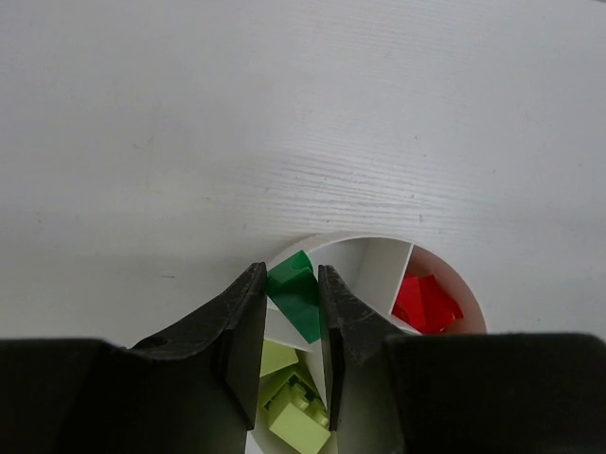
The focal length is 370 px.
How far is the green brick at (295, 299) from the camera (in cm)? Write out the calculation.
Real span ≈ 3.7 cm
Edge pixels: (283, 261), (311, 344)
Apparent span = √((311 - 283)² + (344 - 261)²) = 88 px
Depth = focal length × real span / apparent span = 370 × 3.7 / 88 = 15.6 cm
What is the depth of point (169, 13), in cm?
26.8
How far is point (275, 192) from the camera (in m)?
0.285
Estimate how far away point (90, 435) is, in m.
0.037
